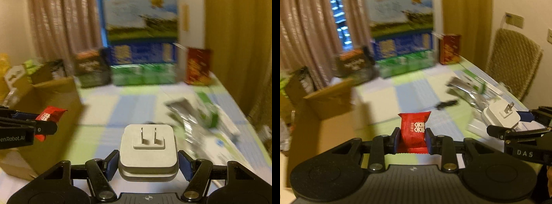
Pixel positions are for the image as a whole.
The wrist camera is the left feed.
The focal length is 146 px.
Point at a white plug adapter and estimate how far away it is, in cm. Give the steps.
Pixel: (148, 149)
Opposite edges: (119, 153), (176, 153)
Size in the image = 176 - 119 = 57 px
Actual size ≈ 5.2 cm
Distance from the camera = focal length × actual size / size in the image = 146 × 5.2 / 57 = 13.3 cm
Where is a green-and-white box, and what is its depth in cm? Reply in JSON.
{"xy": [209, 110], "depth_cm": 36.4}
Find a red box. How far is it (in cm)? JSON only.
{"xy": [198, 66], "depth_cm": 52.3}
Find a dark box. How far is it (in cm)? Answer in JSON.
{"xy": [91, 69], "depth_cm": 57.8}
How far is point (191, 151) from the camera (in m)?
0.327
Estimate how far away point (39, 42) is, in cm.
132.1
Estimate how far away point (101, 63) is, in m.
0.576
